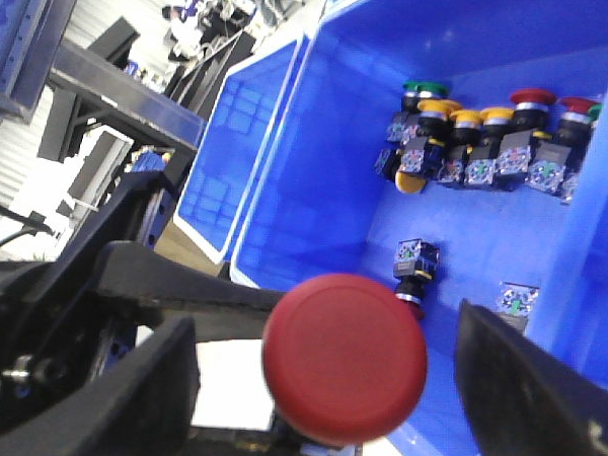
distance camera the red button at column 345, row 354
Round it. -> Approximately 4 in.
